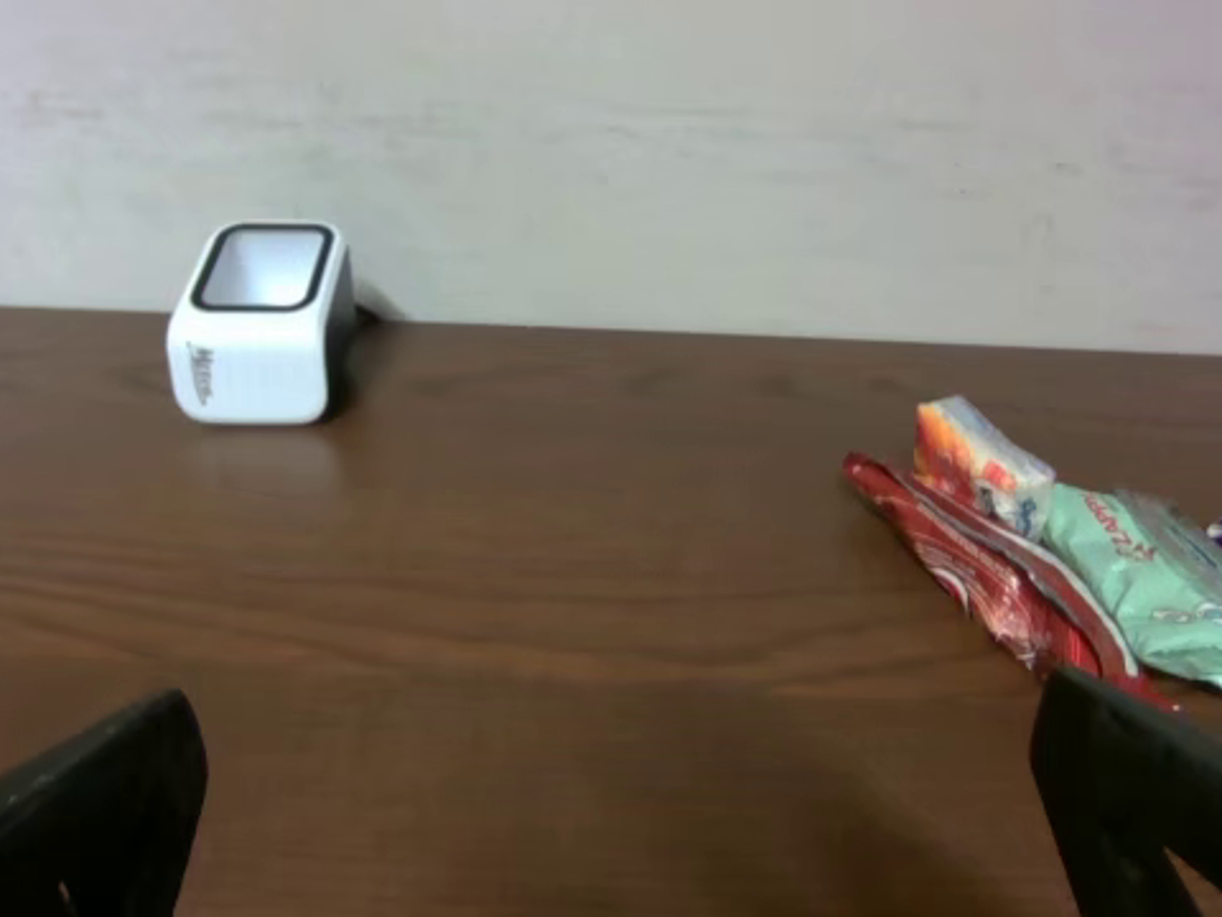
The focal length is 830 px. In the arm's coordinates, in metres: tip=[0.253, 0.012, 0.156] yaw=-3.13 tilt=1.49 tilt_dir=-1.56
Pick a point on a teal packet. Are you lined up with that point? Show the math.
Teal packet: at (1205, 622)
Spot straight below the gripper: below the picture
Gap right in the picture ≈ 0.224 m
Gap up in the picture ≈ 0.171 m
Picture right, in the arm's axes = (cos(yaw), sin(yaw)) = (cos(-3.13), sin(-3.13)) = (-1.000, -0.012)
Picture up, in the arm's axes = (-sin(yaw), cos(yaw)) = (0.012, -1.000)
Move = gap right × picture right + gap up × picture up = 0.224 × (-1.000, -0.012) + 0.171 × (0.012, -1.000) = (-0.222, -0.174) m
Goal = tip + move = (0.253, 0.012) + (-0.222, -0.174) = (0.031, -0.162) m
Distance to move = √((-0.222)² + (-0.174)²) = 0.282 m
Lined up (within 0.02 m)? 0.282 ≥ 0.02, so no
